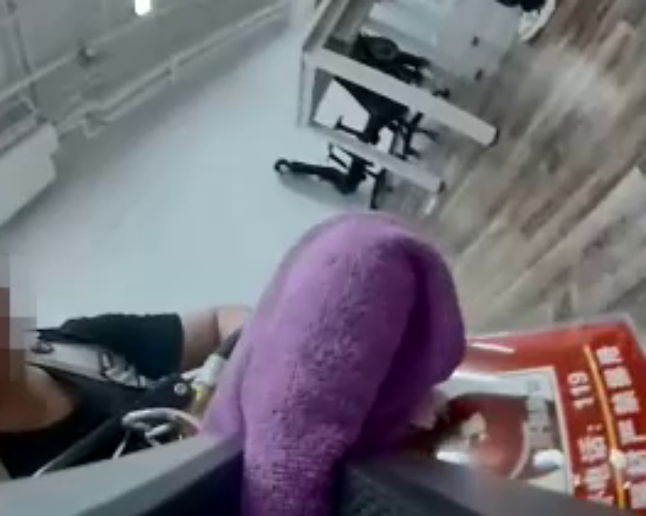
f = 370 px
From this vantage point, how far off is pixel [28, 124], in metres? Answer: roughly 2.417 m
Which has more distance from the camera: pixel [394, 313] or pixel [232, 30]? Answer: pixel [232, 30]
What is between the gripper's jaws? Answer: A purple cloth is between the gripper's jaws.
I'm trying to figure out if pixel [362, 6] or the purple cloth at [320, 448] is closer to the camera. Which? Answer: the purple cloth at [320, 448]
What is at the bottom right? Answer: It is a red item with yellow and white printing on it, including the number 119.
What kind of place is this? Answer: It is an indoor room with pale walls and a wood-look floor.
